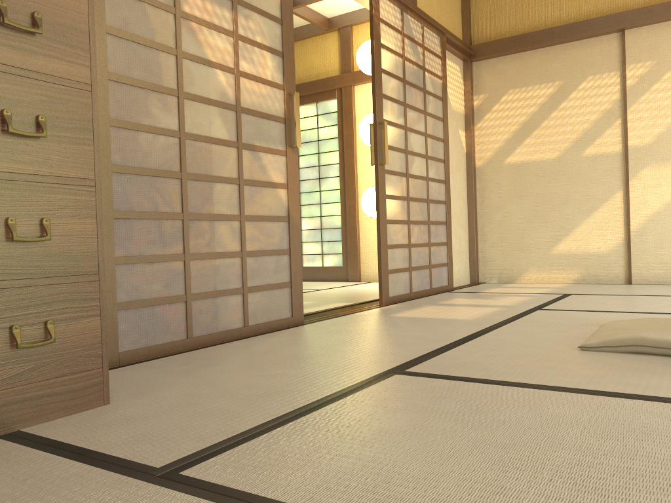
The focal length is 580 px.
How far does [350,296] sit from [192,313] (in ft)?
7.70

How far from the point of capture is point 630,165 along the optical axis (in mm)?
5092

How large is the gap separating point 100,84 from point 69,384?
1.20 metres

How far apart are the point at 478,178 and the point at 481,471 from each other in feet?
16.5

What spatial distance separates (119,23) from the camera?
7.60 ft

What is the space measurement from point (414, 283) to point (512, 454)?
336 centimetres

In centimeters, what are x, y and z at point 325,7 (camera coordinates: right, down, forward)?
(-10, -267, 636)

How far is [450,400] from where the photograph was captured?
1.60 m

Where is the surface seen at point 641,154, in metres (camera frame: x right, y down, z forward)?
(2.66, -0.84, 5.04)

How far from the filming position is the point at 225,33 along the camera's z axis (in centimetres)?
282

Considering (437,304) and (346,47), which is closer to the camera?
(437,304)

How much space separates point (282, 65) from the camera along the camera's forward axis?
3187mm

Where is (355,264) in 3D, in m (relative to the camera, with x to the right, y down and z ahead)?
(0.23, 0.15, 6.59)

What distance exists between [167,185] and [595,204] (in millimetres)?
4148

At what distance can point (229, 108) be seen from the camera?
2.82 meters

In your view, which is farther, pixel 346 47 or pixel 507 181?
pixel 346 47

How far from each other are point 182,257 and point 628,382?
5.87ft

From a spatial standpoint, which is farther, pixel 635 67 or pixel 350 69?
pixel 350 69

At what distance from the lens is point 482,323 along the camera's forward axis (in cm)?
301

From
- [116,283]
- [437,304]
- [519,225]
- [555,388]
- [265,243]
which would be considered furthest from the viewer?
[519,225]

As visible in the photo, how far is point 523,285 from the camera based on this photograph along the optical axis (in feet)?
17.3

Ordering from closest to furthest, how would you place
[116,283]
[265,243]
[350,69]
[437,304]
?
[116,283] < [265,243] < [437,304] < [350,69]

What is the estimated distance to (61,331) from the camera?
5.14 ft
